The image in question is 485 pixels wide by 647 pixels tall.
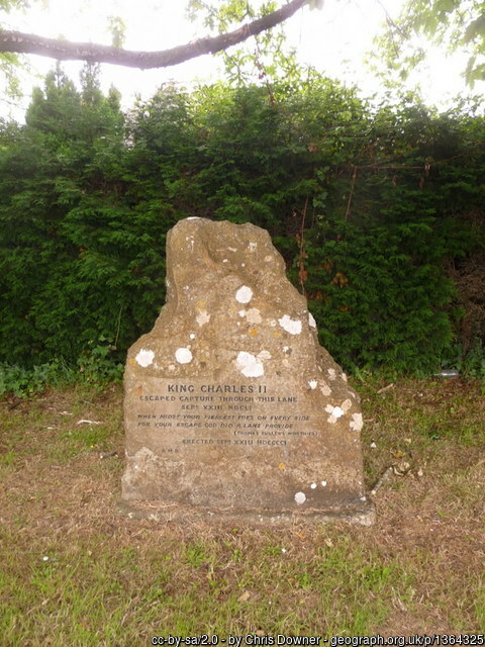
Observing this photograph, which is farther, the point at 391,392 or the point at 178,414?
the point at 391,392

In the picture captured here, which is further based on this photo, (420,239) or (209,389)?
(420,239)

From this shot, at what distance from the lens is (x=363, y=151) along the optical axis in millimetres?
5047

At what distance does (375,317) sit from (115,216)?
3162 mm

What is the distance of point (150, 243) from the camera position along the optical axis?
17.2 feet

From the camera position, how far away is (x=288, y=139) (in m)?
4.90

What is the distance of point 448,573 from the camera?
259 cm

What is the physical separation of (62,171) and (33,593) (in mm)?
4456

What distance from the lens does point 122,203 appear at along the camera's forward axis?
534 centimetres

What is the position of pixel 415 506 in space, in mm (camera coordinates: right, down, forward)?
(1192, 1261, 3191)

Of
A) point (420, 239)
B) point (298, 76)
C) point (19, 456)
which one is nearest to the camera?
point (19, 456)

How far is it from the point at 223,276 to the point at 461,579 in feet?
7.42

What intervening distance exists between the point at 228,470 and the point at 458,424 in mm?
2483

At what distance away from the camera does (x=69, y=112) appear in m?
5.54

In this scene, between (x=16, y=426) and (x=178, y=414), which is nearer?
(x=178, y=414)

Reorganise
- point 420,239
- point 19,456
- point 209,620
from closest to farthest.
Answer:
point 209,620, point 19,456, point 420,239

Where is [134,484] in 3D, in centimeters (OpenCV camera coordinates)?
(-75, 112, 323)

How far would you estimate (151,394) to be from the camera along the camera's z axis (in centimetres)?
318

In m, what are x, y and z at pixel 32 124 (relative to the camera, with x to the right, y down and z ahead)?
(-2.81, -2.66, 6.22)

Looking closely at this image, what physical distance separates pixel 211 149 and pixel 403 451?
3.57 meters

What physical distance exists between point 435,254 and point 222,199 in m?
2.38

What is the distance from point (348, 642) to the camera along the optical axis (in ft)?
7.29

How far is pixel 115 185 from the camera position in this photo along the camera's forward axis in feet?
17.9
